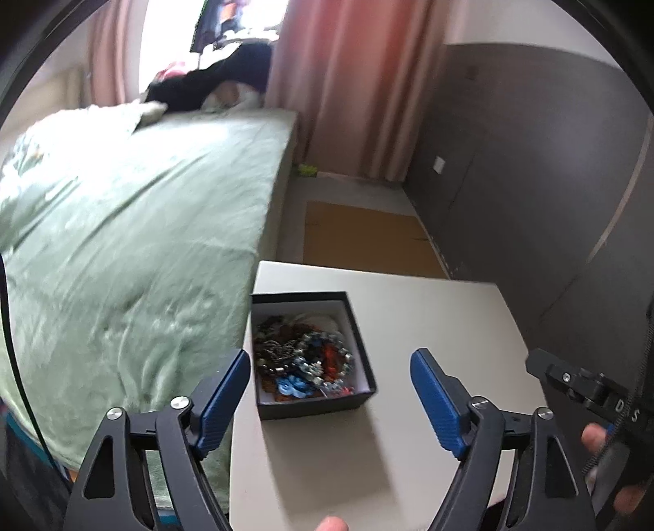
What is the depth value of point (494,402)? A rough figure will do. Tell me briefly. The picture puts point (494,402) at a depth of 10 inches.
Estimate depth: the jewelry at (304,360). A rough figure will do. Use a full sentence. In this image, the depth of the jewelry at (304,360) is roughly 9 inches.
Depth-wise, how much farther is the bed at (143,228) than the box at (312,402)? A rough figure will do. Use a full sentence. Along the optical axis, the bed at (143,228) is offset behind the box at (312,402) by 7 inches.
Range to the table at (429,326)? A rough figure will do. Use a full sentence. The estimated depth of the table at (429,326) from the camera is 13 inches.
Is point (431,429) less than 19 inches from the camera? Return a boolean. True
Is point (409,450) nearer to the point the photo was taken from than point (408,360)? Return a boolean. True
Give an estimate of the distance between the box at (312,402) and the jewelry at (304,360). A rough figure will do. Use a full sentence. Between the box at (312,402) and the jewelry at (304,360), the distance is 2 inches.
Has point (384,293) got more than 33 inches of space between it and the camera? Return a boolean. False
